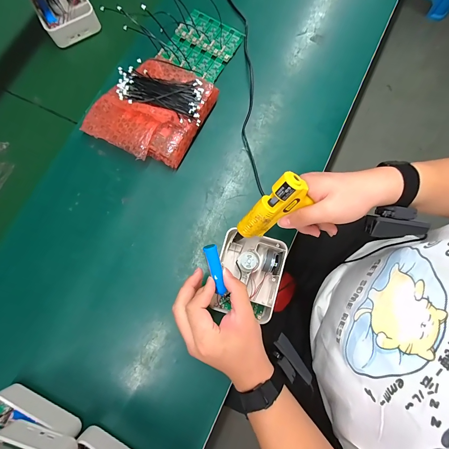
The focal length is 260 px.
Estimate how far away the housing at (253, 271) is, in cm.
41.8
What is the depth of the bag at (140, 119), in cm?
46.4
